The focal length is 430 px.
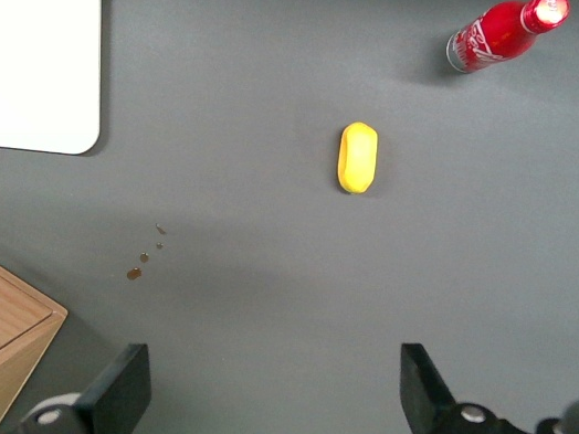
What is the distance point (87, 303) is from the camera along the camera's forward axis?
23.13 inches

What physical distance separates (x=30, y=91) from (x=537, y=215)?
0.653m

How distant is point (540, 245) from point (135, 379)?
0.546 metres

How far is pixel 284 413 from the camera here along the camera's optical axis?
1.993 ft

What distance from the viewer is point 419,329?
0.569 metres

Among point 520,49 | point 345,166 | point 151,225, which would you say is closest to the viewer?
point 520,49

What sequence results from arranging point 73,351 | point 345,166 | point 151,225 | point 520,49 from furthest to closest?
point 73,351 → point 151,225 → point 345,166 → point 520,49

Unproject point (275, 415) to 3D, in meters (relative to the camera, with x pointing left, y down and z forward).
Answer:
(0.019, 0.282, 0.609)

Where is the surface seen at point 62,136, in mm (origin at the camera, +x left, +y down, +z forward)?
(286, -102, 536)

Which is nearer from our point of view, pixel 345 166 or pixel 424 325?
pixel 345 166

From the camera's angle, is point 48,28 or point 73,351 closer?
point 48,28

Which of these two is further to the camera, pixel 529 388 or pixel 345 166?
pixel 529 388

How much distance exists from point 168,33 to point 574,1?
47.3 cm

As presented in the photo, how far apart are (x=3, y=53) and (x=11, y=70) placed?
0.021 metres

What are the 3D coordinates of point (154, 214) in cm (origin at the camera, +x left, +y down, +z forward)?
(17.5, -0.3, 55.5)

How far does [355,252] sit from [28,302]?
1.408 feet

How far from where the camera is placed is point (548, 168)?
1.685 ft

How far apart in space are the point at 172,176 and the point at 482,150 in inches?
15.21

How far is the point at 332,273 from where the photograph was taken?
559 millimetres

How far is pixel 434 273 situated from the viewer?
0.551 m

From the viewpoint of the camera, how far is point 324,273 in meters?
0.559

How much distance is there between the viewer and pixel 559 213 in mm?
525

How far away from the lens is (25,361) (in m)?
0.546
